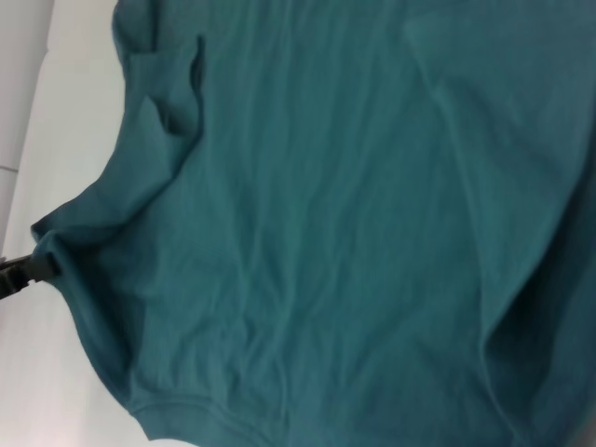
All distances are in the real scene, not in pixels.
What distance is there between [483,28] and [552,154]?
71mm

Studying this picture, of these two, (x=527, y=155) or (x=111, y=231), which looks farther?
(x=111, y=231)

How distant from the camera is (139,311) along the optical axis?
1.436ft

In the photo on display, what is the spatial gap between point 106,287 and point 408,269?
12.10 inches

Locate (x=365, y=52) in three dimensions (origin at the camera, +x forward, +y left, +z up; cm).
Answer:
(30.3, -3.3, 9.3)

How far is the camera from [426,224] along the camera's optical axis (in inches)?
9.96

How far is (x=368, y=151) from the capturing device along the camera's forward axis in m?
0.29

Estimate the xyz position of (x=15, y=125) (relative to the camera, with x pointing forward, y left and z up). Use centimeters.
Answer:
(84.9, 42.9, 15.0)

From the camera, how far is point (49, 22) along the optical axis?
880mm

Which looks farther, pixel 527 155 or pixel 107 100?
pixel 107 100

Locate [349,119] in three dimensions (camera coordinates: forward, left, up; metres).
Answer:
(0.303, -0.025, 0.057)

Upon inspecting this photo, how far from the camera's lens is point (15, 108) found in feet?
2.79

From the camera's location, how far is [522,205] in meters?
0.21

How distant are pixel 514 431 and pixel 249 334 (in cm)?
16.5

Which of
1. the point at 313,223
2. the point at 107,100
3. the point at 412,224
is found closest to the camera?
the point at 412,224

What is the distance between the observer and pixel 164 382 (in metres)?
0.40

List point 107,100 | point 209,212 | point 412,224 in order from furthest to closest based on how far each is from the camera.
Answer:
point 107,100, point 209,212, point 412,224

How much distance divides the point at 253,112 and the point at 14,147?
24.40 inches

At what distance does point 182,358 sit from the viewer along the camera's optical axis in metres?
0.38

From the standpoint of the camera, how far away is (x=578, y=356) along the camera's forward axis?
0.20 m

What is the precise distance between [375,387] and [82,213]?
33.0 centimetres

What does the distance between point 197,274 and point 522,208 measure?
0.771ft

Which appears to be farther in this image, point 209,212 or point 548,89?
point 209,212
